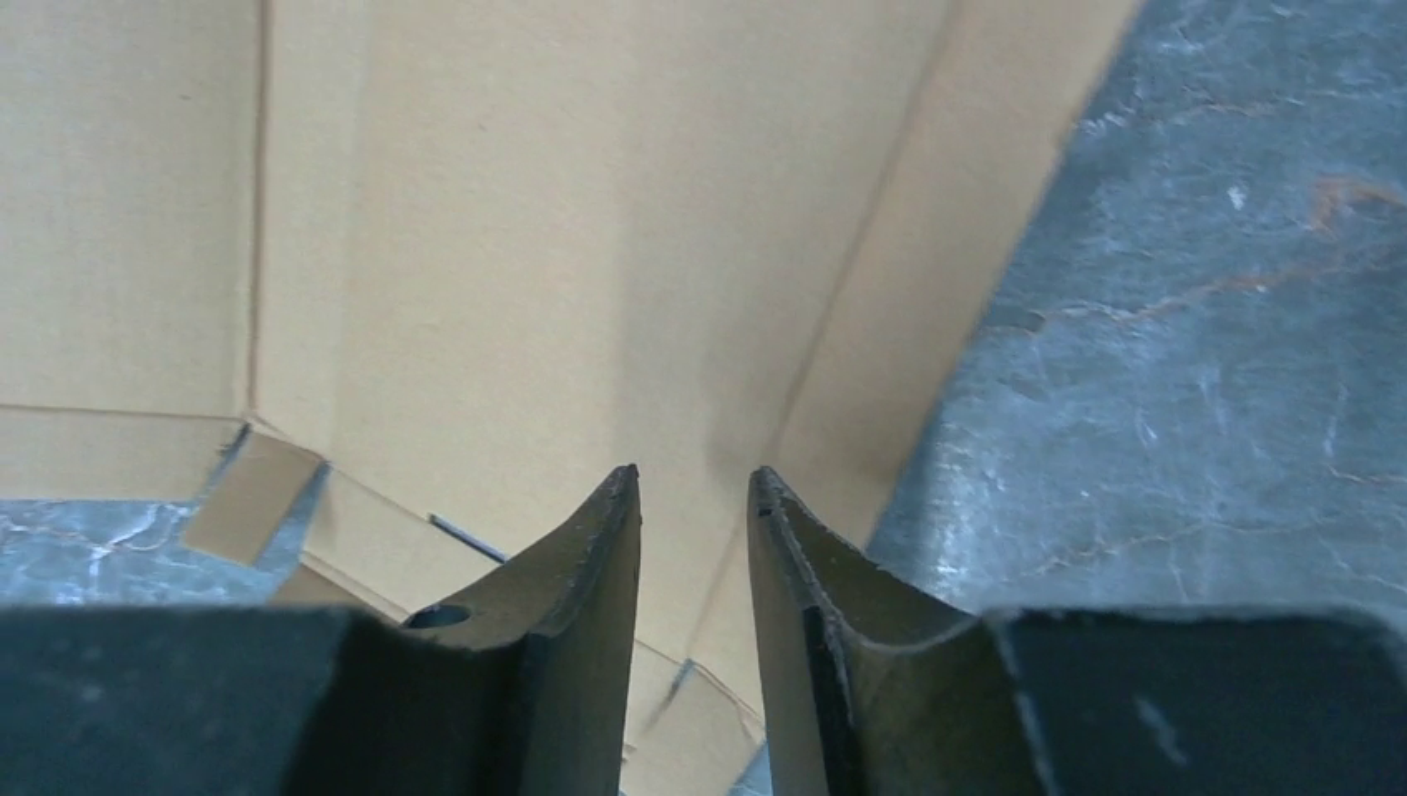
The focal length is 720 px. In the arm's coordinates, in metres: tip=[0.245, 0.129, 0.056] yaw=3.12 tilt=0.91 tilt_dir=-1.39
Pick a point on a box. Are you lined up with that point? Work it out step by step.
Box: at (500, 247)
Spot straight below the gripper: (726, 465)
Gap right in the picture ≈ -0.056 m
Gap up in the picture ≈ 0.056 m
Picture right, in the arm's axes = (cos(yaw), sin(yaw)) = (cos(3.12), sin(3.12)) = (-1.000, 0.022)
Picture up, in the arm's axes = (-sin(yaw), cos(yaw)) = (-0.022, -1.000)
Move = gap right · picture right + gap up · picture up = -0.056 · (-1.000, 0.022) + 0.056 · (-0.022, -1.000) = (0.055, -0.057) m
Target = tip + move = (0.245, 0.129) + (0.055, -0.057) = (0.300, 0.072) m
Length of the move = √(0.055² + (-0.057)²) = 0.079 m
Lined up (within 0.02 m)? 0.079 ≥ 0.02, so no
